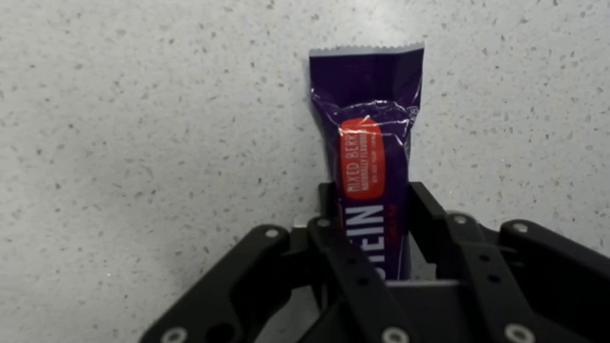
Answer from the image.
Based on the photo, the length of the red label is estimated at 1.4 inches.
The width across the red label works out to 0.8 inches.
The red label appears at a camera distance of 6.0 inches.
